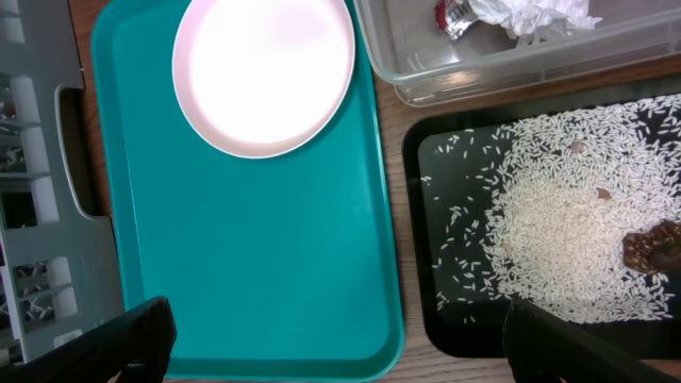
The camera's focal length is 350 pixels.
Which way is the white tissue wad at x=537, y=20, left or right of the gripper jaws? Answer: Right, that's it.
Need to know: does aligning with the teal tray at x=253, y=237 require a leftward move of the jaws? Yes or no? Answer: yes
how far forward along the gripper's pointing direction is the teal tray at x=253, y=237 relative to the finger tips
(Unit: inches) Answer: Looks like 8.9 inches.
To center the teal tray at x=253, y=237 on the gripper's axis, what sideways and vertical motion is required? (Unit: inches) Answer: Aligning the claw with the teal tray at x=253, y=237 in the end effector's frame takes 3.4 inches to the left and 4.6 inches down.
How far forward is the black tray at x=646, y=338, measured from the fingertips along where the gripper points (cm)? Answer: 12.0 centimetres more.
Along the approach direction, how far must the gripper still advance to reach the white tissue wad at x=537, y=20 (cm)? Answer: 17.5 centimetres ahead.
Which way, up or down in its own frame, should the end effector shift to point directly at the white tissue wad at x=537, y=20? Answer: Go up.
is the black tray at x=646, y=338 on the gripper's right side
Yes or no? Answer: yes
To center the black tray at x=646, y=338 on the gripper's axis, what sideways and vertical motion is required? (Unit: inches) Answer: Go 9.2 inches to the right and 5.5 inches down.
